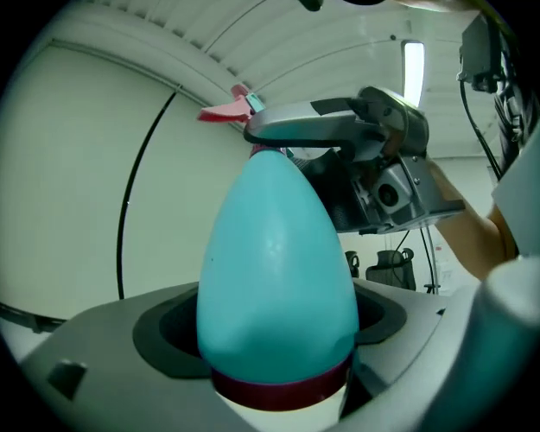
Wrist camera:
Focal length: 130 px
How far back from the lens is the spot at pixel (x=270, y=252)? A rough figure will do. roughly 6cm
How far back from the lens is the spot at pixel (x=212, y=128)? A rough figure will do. roughly 121cm
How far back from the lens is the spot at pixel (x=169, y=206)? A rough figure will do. roughly 89cm
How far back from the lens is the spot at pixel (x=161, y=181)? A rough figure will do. roughly 84cm
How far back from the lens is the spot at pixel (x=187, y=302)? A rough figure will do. roughly 7cm
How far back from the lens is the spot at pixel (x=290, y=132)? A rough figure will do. roughly 8cm
